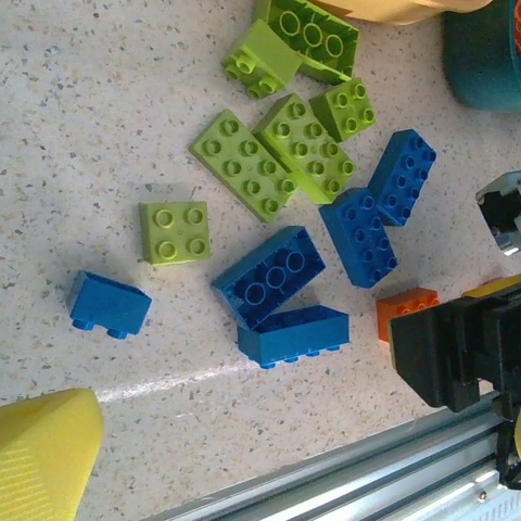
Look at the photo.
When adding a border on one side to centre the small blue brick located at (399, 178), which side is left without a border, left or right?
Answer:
left
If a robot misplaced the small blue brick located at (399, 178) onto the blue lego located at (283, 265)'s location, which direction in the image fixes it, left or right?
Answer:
right
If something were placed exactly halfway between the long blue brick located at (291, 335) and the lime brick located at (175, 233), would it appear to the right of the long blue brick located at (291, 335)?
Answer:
no
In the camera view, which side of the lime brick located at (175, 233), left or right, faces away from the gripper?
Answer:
left
